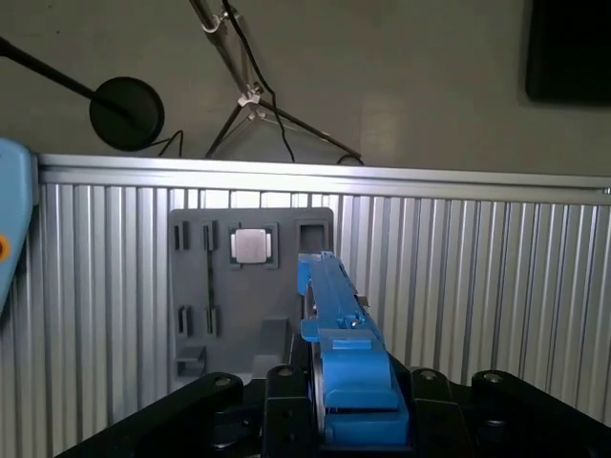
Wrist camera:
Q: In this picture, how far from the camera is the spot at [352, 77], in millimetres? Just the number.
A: 1279
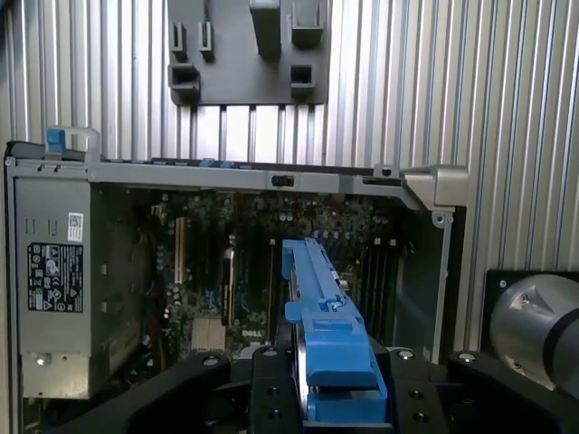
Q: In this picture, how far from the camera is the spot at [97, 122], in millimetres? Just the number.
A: 476
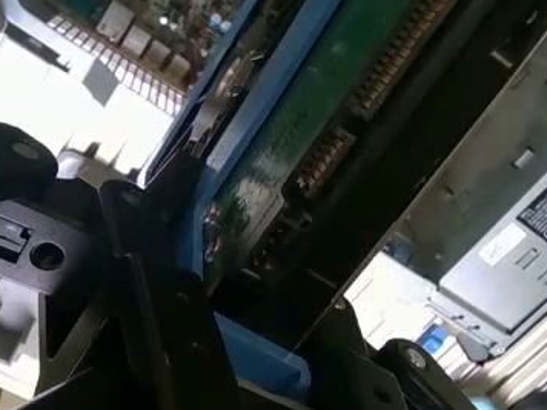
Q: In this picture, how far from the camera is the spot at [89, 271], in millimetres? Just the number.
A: 109
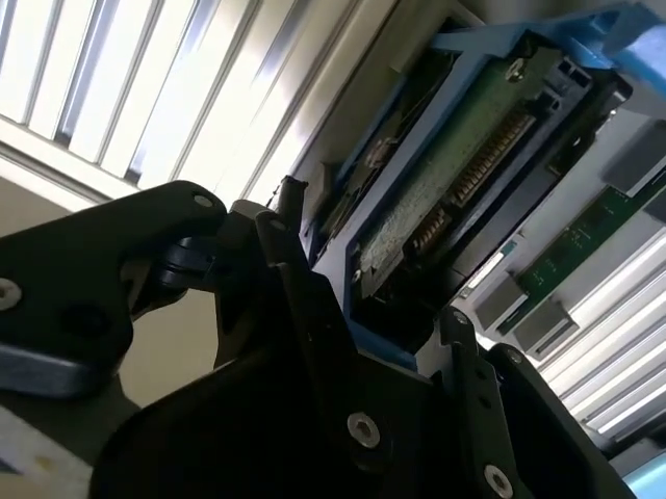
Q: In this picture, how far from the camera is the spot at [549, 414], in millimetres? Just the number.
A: 95
